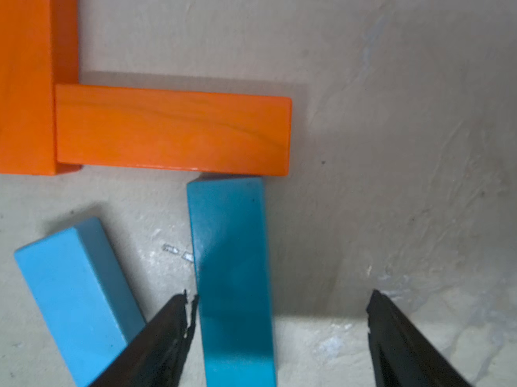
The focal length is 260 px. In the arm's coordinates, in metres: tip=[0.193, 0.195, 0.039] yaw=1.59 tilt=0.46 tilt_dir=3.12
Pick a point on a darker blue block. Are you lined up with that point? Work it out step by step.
Darker blue block: at (233, 283)
Where the gripper would land: (280, 284)
Error right in the image ≈ -0.019 m
Error up in the image ≈ 0.006 m
Image right, in the arm's axes = (cos(yaw), sin(yaw)) = (cos(1.59), sin(1.59)) = (-0.019, 1.000)
Image up, in the arm's axes = (-sin(yaw), cos(yaw)) = (-1.000, -0.019)
Move = error right · image right + error up · image up = -0.019 · (-0.019, 1.000) + 0.006 · (-1.000, -0.019) = (-0.006, -0.019) m
Target = tip + move = (0.193, 0.195) + (-0.006, -0.019) = (0.187, 0.176) m
Length of the move = √((-0.006)² + (-0.019)²) = 0.01992 m
Lined up (within 0.02 m)? 0.01992 < 0.02, so yes
